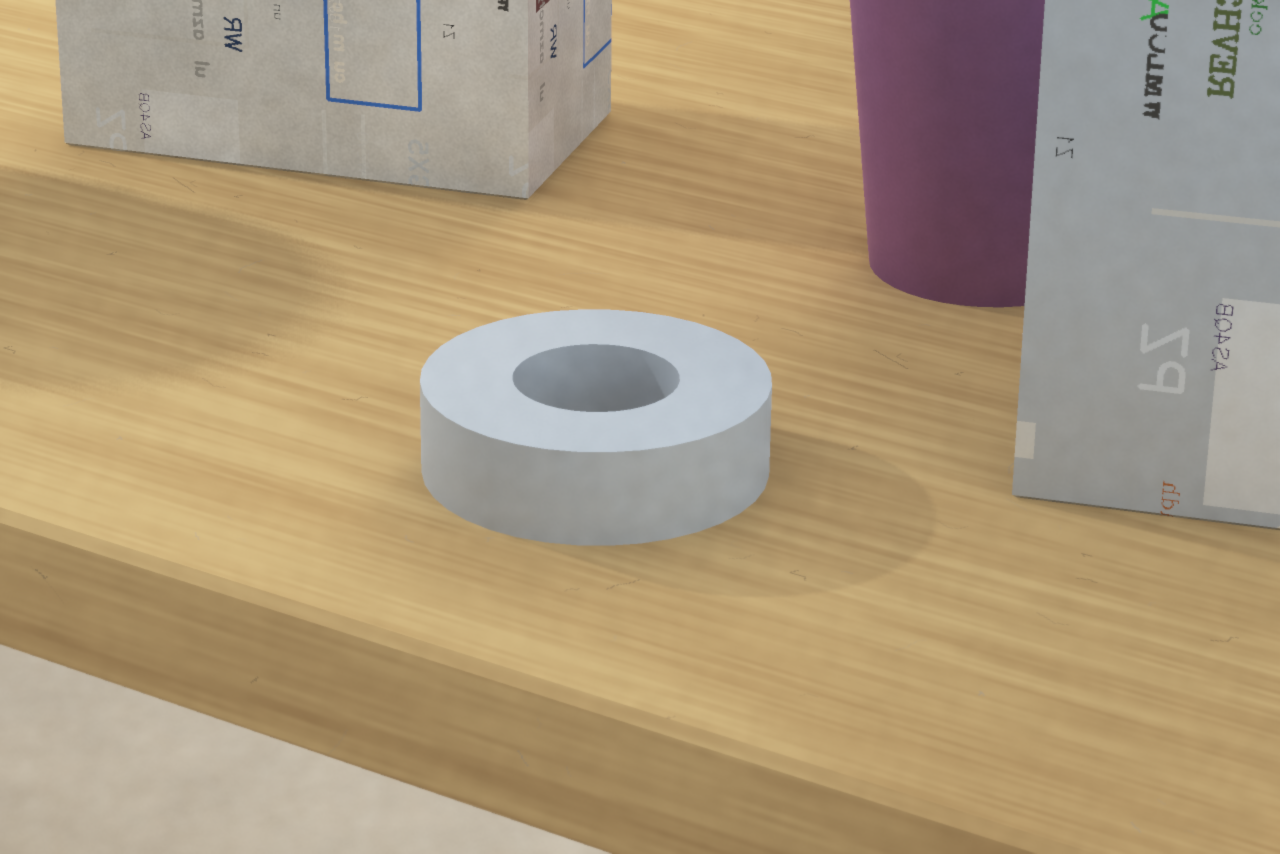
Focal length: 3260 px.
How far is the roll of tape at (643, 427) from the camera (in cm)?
61.7
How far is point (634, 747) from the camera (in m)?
0.546
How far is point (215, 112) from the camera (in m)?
0.775
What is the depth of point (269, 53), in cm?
76.4
